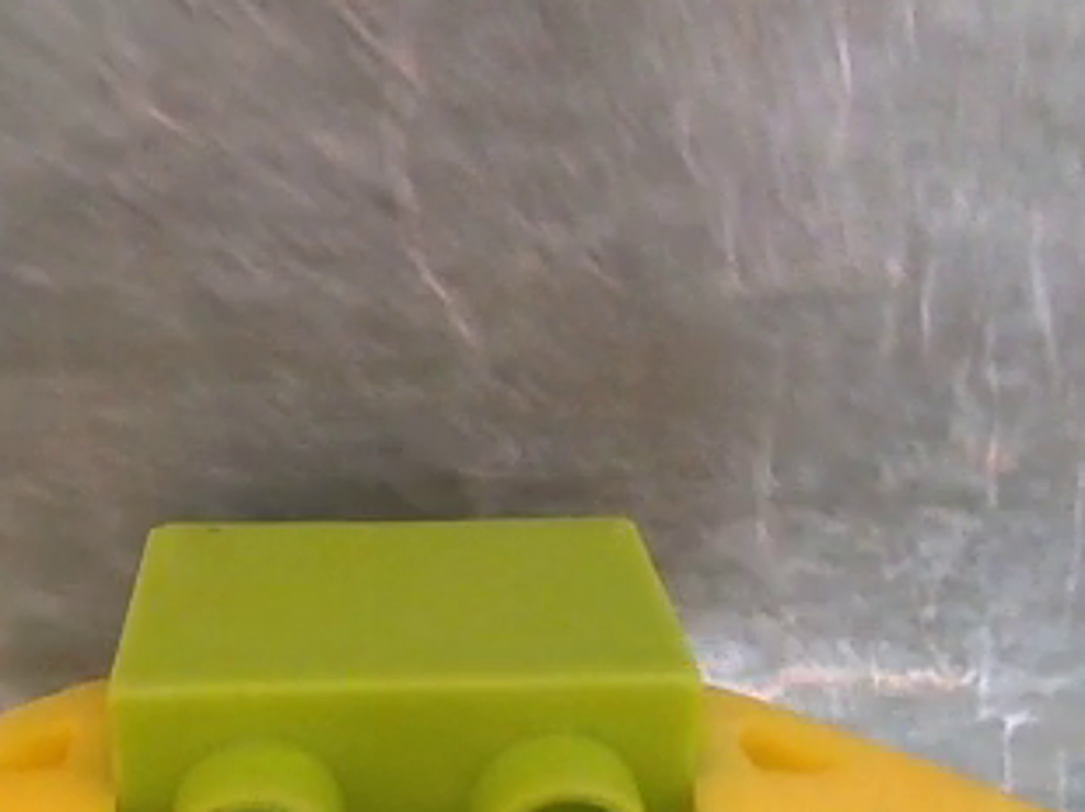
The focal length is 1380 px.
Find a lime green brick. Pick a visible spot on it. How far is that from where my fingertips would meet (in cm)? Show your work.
Where the fingertips would meet: at (402, 761), depth ≈ 9.4 cm
Lime green brick: at (407, 740), depth ≈ 7.5 cm
Forward = object depth - fingertip depth = 7.5 - 9.4 = -1.9 cm
Right of the fingertips ≈ 0.0 cm
Down from the fingertips ≈ -0.8 cm
Straight-line distance = √(forward² + right² + down²) = √((-1.9)² + 0.0² + (-0.8)²) = 2.1 cm
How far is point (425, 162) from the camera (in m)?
0.093
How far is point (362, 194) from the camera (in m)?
0.093
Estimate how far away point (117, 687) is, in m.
0.075
